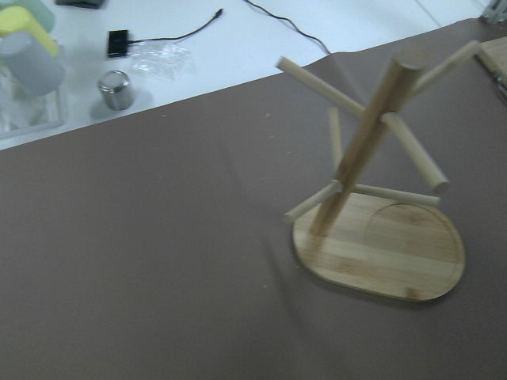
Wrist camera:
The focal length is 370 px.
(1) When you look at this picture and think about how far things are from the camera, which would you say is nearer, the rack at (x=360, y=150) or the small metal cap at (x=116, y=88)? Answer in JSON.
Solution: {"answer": "rack"}
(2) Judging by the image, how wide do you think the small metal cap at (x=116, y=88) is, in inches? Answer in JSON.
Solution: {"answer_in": 2.3}
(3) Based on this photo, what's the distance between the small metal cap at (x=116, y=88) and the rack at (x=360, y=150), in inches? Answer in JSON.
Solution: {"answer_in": 20.4}
